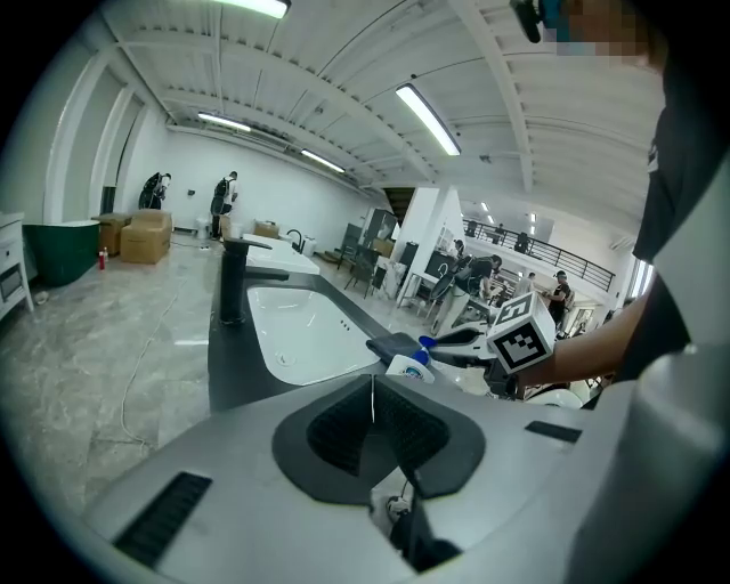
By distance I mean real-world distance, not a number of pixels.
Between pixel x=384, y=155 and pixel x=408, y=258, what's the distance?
about 2.296m
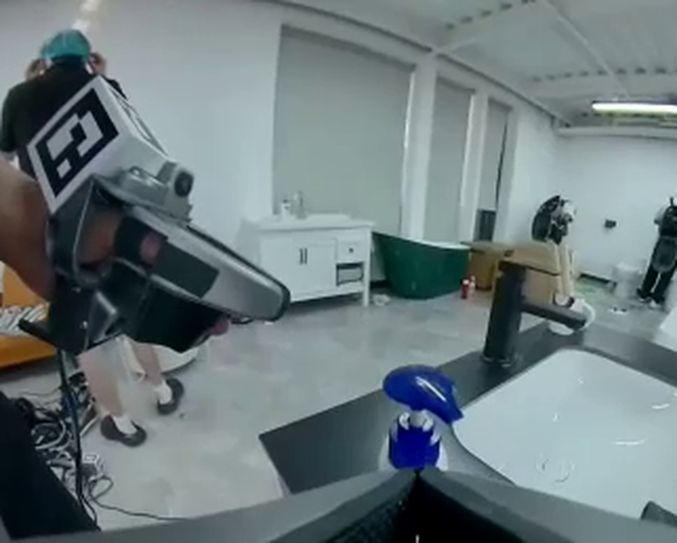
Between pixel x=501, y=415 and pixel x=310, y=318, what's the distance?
about 2.302m
